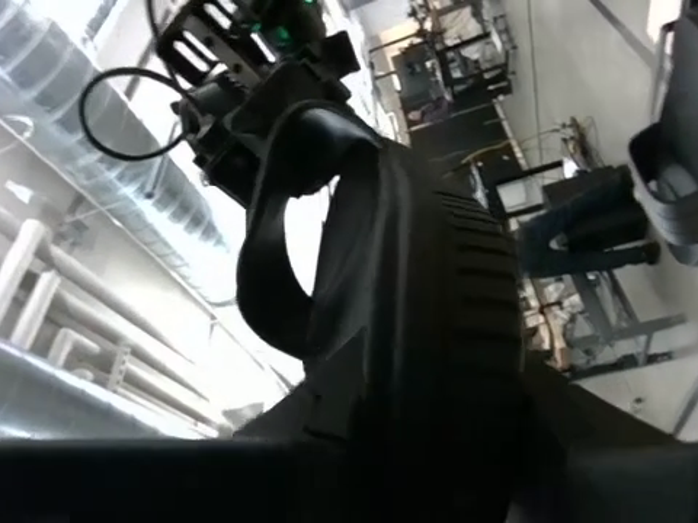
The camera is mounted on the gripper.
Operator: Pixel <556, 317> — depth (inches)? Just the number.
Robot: 131.6
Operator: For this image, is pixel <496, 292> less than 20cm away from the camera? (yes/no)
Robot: yes
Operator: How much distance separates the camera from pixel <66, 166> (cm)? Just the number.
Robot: 232.5
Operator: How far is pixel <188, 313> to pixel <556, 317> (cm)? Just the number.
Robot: 255.0
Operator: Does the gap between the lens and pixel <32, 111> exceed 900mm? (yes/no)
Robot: yes
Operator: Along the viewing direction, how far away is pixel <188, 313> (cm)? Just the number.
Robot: 305.0
